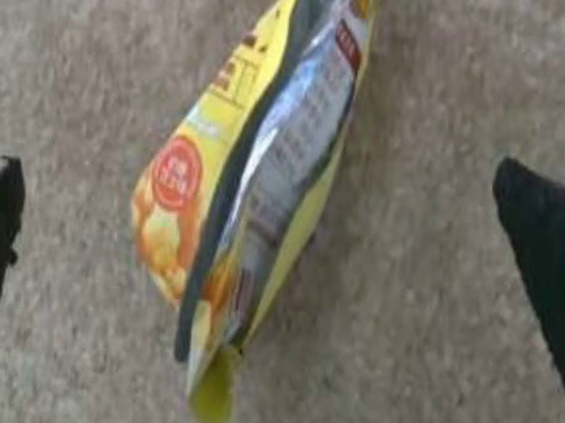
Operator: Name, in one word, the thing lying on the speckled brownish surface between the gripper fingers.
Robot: Packet
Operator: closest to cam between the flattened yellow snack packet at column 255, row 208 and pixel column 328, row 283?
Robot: flattened yellow snack packet at column 255, row 208
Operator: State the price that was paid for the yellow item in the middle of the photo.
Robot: The photo can't tell what was paid for it.
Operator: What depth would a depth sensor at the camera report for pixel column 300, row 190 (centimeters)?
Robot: 16.7
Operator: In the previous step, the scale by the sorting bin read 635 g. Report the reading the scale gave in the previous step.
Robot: 635 g
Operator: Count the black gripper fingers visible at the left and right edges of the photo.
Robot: Two fingers
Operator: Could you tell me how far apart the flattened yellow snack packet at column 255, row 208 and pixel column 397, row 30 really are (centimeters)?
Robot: 6.9
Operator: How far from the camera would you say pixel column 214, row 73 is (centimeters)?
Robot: 20.6
